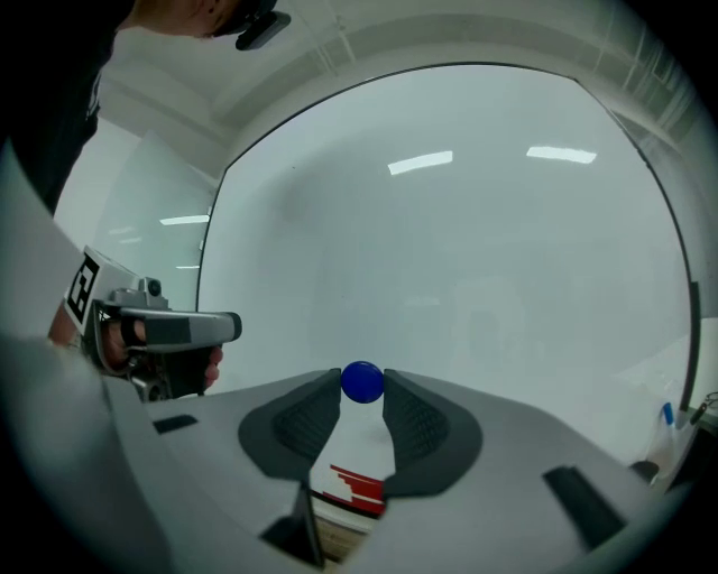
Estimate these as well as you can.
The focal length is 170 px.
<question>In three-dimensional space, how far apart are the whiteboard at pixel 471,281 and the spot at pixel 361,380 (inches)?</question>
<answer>~5.5 in</answer>
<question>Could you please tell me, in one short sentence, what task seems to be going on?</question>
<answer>Someone seems to be using hand-held grippers to work at a whiteboard.</answer>
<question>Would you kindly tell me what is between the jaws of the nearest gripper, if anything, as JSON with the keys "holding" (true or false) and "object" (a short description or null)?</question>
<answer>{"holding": true, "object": "small round blue object"}</answer>
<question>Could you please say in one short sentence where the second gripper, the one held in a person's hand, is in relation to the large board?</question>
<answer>The second gripper is in front of the lower left part of the large board.</answer>
